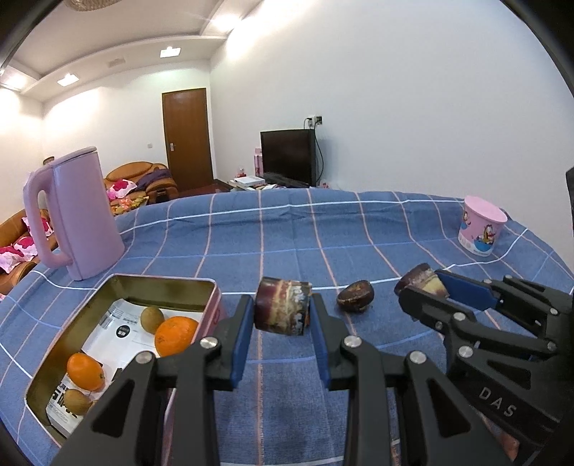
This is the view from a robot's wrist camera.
What's the distance to the spot at pixel 259,423 from the camera position? I need it in centimeters. Tell me briefly.
Answer:
Around 11.6 centimeters.
Does the camera see the spot at pixel 311,111 from a shorter distance than the dark chestnut-like fruit located at 355,297? (yes/no)
Answer:
no
Check which of the spot at pixel 400,122 and the blue checked cloth located at 287,233 is farther from the camera. Answer in a sentence.
Answer:
I'd go with the spot at pixel 400,122.
Can you tell how far the open tin located at 118,290 is from the camera? I need it in centimeters. Tell me briefly.
Answer:
Maybe 21.1 centimeters.
Let me know the depth of the spot at pixel 293,163. I need it in centimeters. Answer in a sentence.
Answer:
It's roughly 169.9 centimeters from the lens.
From the camera's point of view, is the spot at pixel 269,302 more than 9 centimeters away? (yes/no)
Answer:
yes
